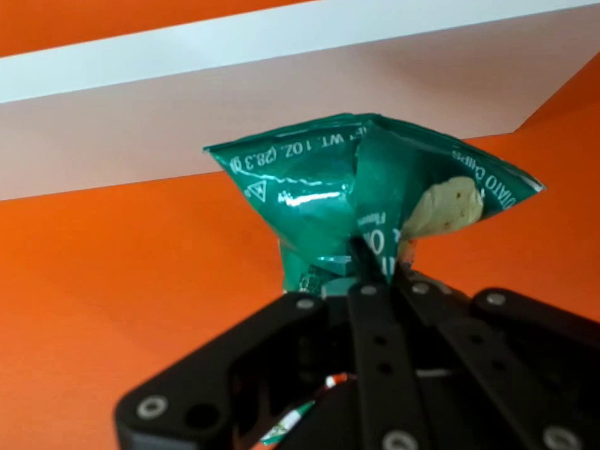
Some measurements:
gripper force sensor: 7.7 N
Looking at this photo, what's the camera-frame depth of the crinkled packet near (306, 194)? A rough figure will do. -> About 147 millimetres
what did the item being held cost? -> Can't tell its price from the photo.
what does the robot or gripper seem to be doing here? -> It seems to be picking up or moving a small green bag of chips.
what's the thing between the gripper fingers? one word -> Bag
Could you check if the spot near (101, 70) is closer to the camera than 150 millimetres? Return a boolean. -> False
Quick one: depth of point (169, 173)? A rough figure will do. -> About 410 millimetres
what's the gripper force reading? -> 7.7 N
